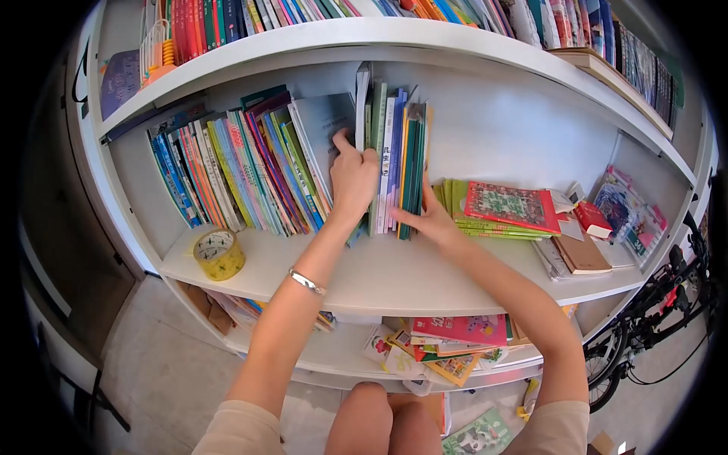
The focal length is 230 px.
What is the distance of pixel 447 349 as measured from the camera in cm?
43.0

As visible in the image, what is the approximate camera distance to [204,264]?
30.4 cm

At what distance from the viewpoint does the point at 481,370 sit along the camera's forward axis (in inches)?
18.73

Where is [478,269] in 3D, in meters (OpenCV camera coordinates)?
(0.153, 0.058, 0.311)

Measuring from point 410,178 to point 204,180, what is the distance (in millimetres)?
385

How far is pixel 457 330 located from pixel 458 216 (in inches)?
9.00

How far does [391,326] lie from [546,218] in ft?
1.513

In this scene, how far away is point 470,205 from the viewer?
0.437m

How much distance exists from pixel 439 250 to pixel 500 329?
256 mm

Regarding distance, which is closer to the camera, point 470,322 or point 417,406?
point 470,322

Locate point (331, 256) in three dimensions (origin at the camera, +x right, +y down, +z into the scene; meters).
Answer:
(-0.051, 0.034, 0.282)

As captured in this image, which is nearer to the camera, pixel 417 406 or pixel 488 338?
pixel 488 338

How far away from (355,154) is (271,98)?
0.674 ft

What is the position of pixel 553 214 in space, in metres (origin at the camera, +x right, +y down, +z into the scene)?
(0.376, -0.031, 0.379)

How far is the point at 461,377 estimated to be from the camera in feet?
1.462

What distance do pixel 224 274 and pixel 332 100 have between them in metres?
0.351

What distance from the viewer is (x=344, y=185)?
28.8cm

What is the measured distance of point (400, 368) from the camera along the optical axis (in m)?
0.495

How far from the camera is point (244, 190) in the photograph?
1.242 feet

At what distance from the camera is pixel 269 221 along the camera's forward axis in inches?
15.74
